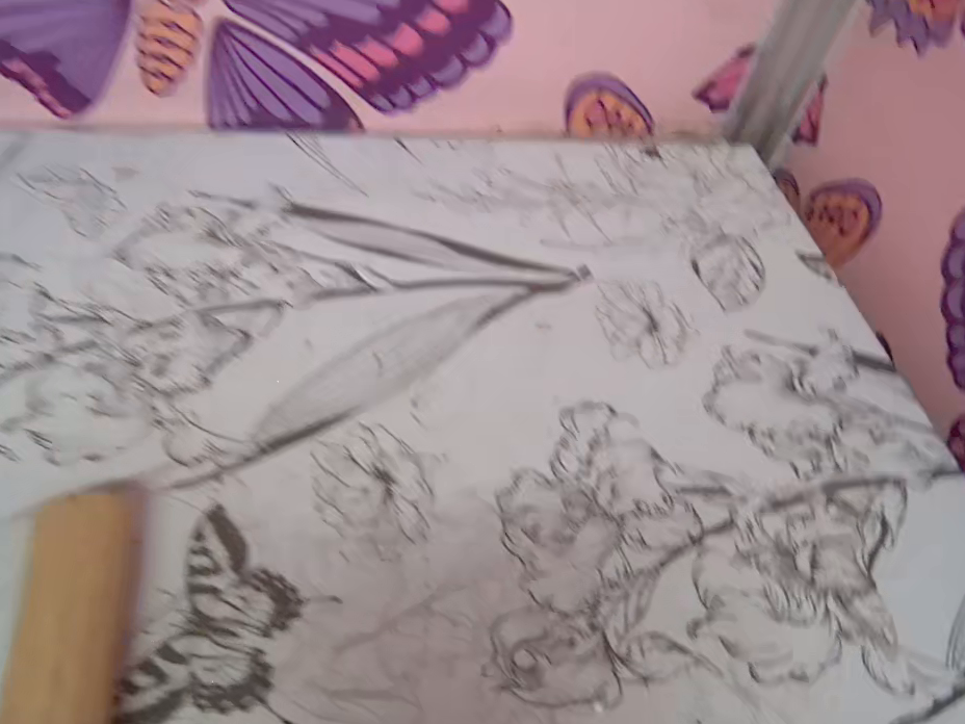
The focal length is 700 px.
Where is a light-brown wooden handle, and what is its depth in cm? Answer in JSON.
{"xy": [84, 560], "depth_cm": 24.8}
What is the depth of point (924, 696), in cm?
28.3
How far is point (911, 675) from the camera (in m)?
0.29
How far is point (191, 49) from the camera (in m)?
0.43
